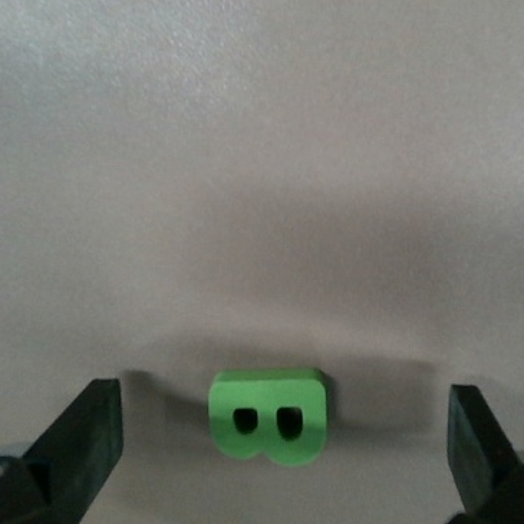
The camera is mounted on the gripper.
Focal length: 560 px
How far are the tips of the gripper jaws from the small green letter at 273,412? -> ~1.9 centimetres.
